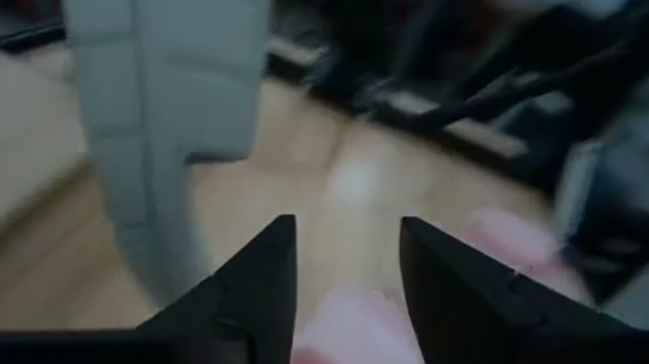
Give the depth of the spot at pixel (90, 248) relative to the camera. In meters, please.
Answer: Estimated at 0.352 m.
Measure the spot at pixel (271, 276) to the spot at pixel (103, 154), straight line. In meters, please.
Answer: Just about 0.079 m.
Find the depth of the spot at pixel (271, 276). In meters, please.
Answer: It's roughly 0.075 m from the lens.
What distance separates the spot at pixel (616, 118) from the camera in meters?
Answer: It's roughly 0.687 m from the lens.
How far back from the lens is the spot at pixel (446, 188) in meters?
Answer: I'd say 0.667 m.
How far is the spot at pixel (541, 235) from me, looking through this camera in meters?
Answer: Close to 0.538 m.
Which is nearer to us in this shot, the spot at pixel (103, 154) or the spot at pixel (571, 33)?
Answer: The spot at pixel (103, 154), it seems.
